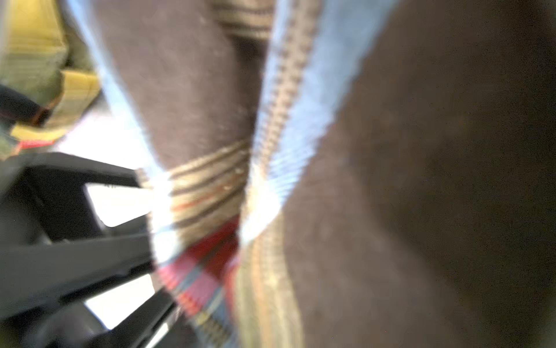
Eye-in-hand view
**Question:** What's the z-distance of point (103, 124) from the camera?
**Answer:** 178mm

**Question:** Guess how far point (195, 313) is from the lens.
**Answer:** 64mm

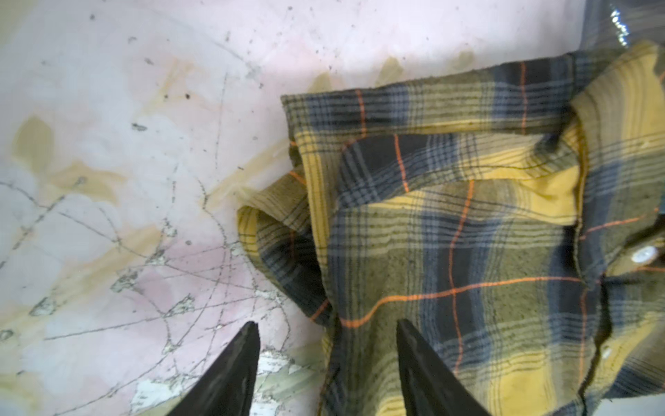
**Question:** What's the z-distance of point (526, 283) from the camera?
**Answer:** 148mm

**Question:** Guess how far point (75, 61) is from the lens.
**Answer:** 88mm

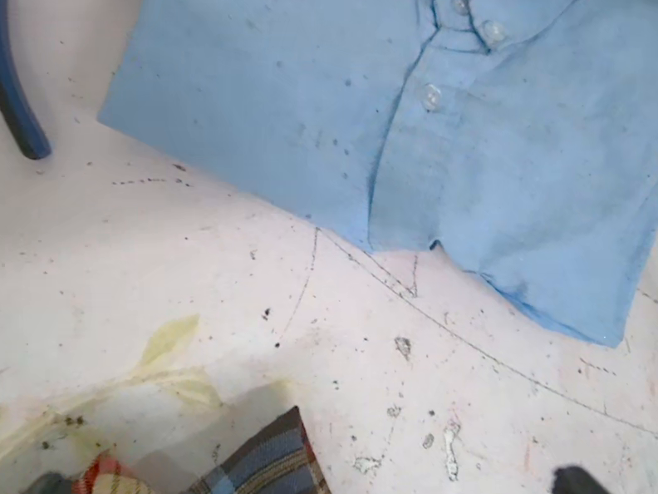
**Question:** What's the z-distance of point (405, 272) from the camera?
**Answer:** 273mm

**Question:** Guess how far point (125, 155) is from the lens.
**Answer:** 247mm

